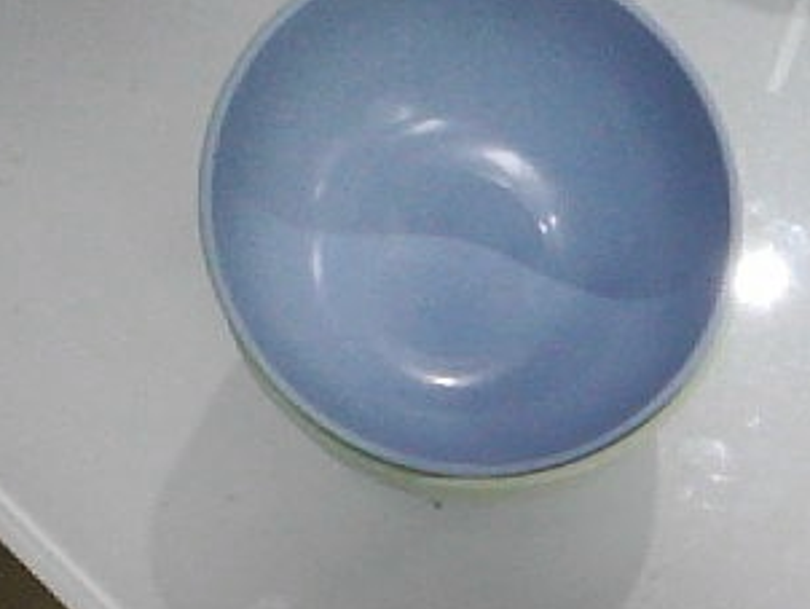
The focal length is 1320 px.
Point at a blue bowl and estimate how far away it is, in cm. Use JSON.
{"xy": [465, 173], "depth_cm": 38.7}
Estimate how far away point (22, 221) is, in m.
0.414
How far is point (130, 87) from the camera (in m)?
0.432
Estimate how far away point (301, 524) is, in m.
0.380
